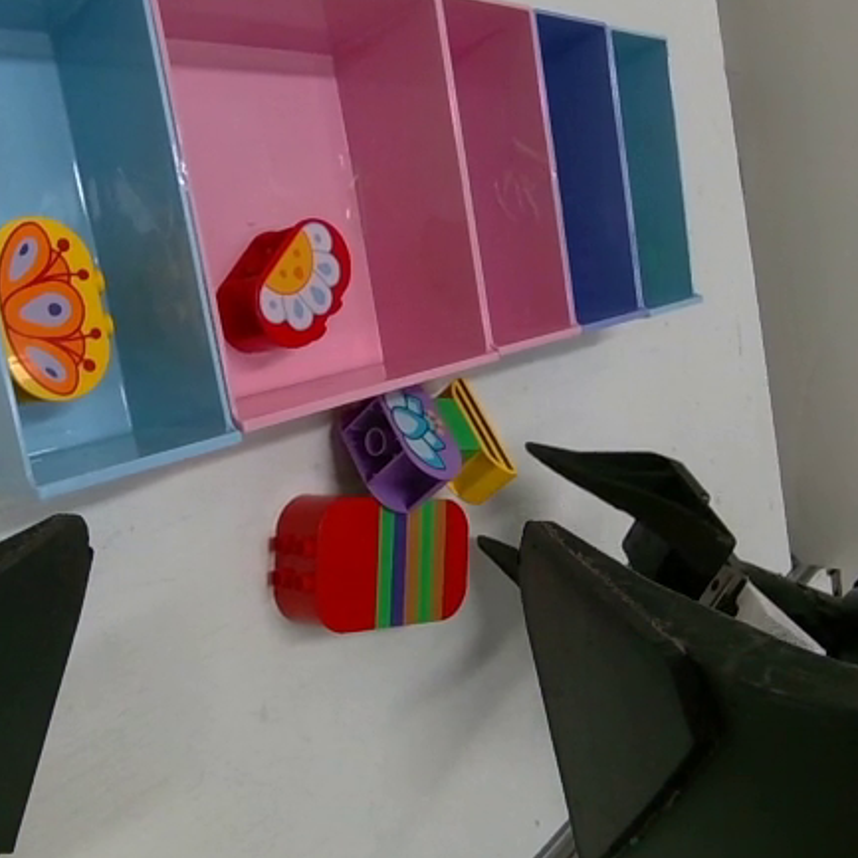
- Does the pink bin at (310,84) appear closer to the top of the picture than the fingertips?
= yes
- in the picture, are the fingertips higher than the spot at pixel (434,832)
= yes
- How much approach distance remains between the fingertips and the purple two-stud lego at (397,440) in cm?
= 15.5
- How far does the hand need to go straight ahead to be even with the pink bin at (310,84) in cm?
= 30.1
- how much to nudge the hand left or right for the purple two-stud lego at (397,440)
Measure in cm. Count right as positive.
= 3.7
